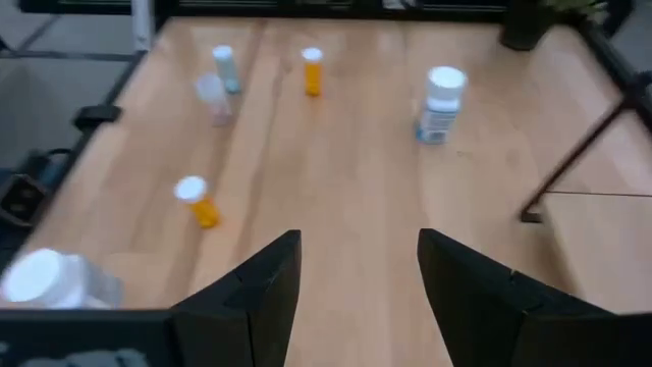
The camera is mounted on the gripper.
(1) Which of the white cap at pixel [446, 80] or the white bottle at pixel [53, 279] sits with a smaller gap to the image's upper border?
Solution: the white cap
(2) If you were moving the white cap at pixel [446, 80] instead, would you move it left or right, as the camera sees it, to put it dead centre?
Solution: left
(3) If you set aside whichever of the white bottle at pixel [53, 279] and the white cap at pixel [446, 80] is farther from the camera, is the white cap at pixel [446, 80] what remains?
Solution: no
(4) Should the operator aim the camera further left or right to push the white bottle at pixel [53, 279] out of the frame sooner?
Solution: right
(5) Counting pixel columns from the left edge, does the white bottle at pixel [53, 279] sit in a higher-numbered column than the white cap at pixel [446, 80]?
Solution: no
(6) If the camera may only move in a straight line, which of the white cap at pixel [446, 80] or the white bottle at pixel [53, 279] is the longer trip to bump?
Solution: the white cap
